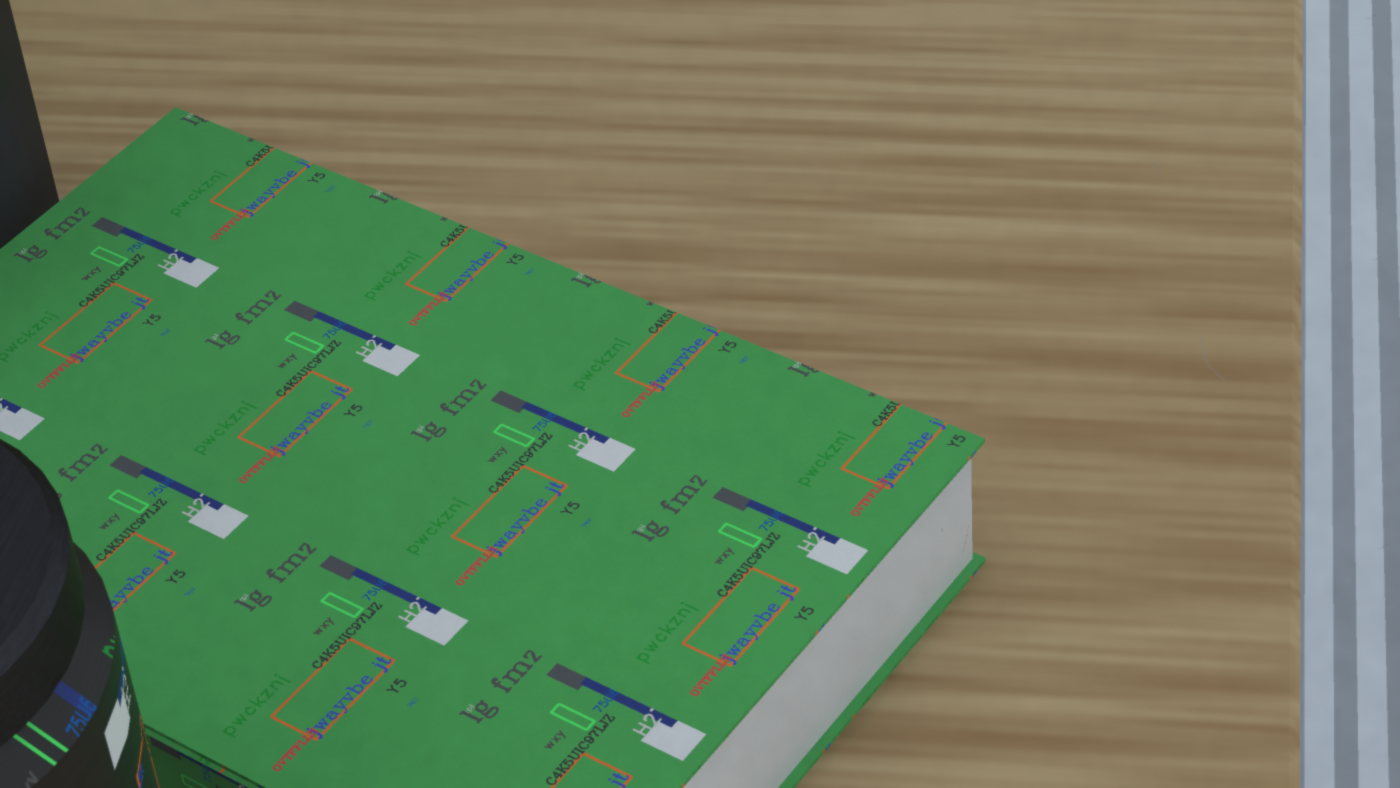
**Estimate depth: the surface at [1289, 483].**
About 25.0 inches

**Where along the depth axis is the surface at [520, 279], counting from the camera?**
About 25.4 inches

**I want to know how far the surface at [329, 556] is from the surface at [172, 173].**
About 4.7 inches

**How far back from the lens is the surface at [898, 655]?**
About 23.9 inches

**does the surface at [329, 556] sit closer to the lens than the surface at [1380, 258] does**
Yes

**Between the surface at [1361, 734] and the surface at [172, 173], which is at greater depth?**
The surface at [1361, 734]

**Estimate the real-world distance between the surface at [1289, 483] and the surface at [1361, 734].**
About 35.4 inches

**how far away is the surface at [1380, 258] from the surface at [520, 279]**
About 46.0 inches

